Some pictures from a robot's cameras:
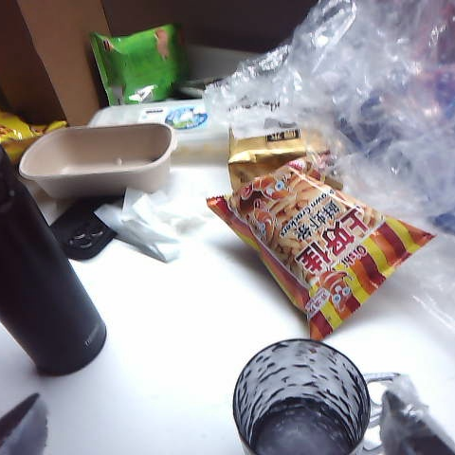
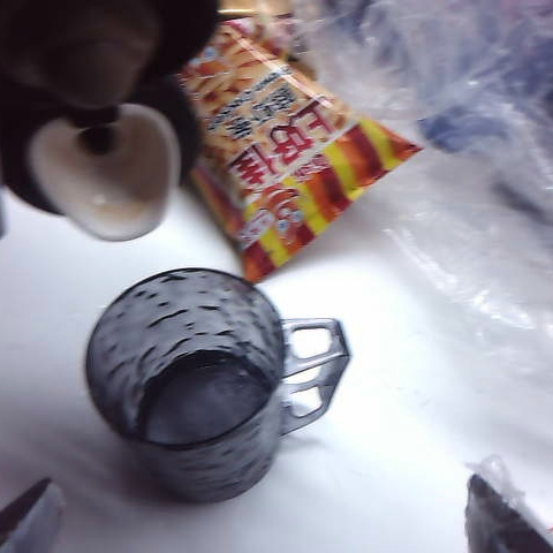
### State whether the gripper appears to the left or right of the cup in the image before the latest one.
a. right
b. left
b

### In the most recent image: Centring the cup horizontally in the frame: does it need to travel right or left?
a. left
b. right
b

